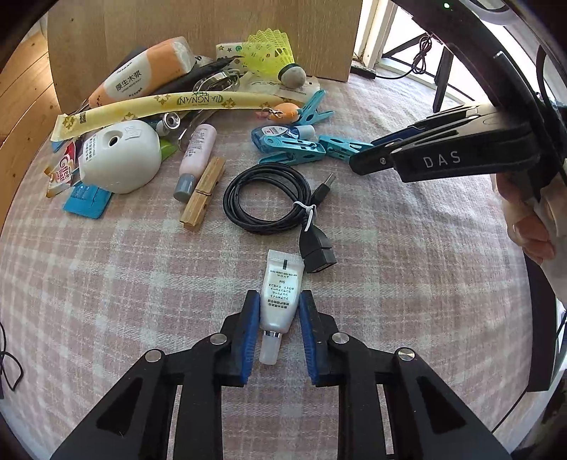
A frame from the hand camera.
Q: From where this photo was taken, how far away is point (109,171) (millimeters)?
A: 112 millimeters
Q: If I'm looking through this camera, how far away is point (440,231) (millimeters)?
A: 156 millimeters
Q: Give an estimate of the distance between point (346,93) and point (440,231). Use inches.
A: 8.2 inches
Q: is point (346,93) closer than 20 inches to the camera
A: yes
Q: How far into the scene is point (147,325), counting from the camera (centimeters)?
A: 11.3 centimeters
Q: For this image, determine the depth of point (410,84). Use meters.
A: 0.290 meters
